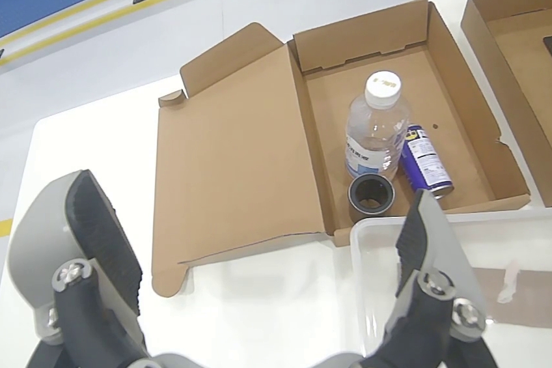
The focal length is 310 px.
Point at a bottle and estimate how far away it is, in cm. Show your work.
Location: (377, 121)
Endpoints: (348, 119), (406, 130)
Span in the image = sqrt((406 - 348)^2 + (130 - 119)^2) = 59 px
Actual span ≈ 5.7 cm
Distance = focal length * actual span / span in the image = 310 * 5.7 / 59 = 29.9 cm
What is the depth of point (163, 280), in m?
0.435
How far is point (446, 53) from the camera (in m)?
0.429
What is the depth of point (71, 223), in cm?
9.3
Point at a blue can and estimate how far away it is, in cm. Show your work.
Location: (424, 169)
Endpoints: (404, 173), (437, 155)
Span in the image = sqrt((437 - 404)^2 + (173 - 155)^2) = 38 px
Actual span ≈ 4.3 cm
Distance = focal length * actual span / span in the image = 310 * 4.3 / 38 = 35.1 cm
